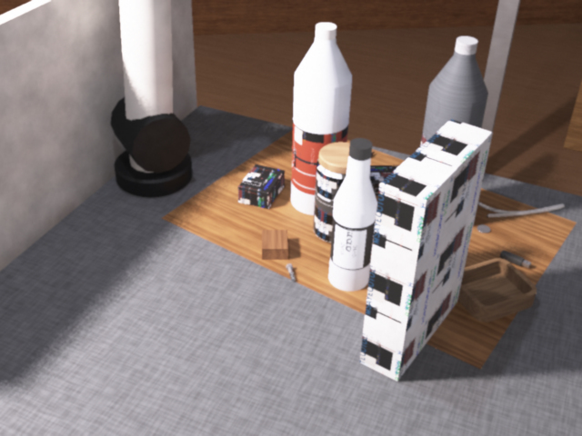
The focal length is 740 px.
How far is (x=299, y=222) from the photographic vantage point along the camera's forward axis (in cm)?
121.8

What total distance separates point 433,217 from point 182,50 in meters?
0.798

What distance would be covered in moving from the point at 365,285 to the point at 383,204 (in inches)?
11.72

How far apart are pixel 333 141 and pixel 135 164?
0.350 metres

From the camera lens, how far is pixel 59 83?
113.9cm

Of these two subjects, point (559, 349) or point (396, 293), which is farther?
point (559, 349)

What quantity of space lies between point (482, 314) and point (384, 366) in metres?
0.180

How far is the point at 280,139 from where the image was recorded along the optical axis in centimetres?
143.8

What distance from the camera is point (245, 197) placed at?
4.100 ft

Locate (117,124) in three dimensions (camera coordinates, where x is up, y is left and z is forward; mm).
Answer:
(156, 289, 1250)

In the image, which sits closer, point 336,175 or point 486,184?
point 336,175

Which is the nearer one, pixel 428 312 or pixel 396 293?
pixel 396 293

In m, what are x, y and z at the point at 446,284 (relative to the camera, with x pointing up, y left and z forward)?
(-0.089, -0.205, 0.978)

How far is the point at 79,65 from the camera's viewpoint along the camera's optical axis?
1.172 meters

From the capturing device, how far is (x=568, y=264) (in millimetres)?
1146

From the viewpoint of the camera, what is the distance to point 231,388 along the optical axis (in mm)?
931

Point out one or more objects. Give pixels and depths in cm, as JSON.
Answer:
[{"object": "box", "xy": [261, 186], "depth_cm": 124.2}, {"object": "block", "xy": [275, 244], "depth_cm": 113.3}, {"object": "tray", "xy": [495, 290], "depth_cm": 108.8}]

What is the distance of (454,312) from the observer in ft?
3.453
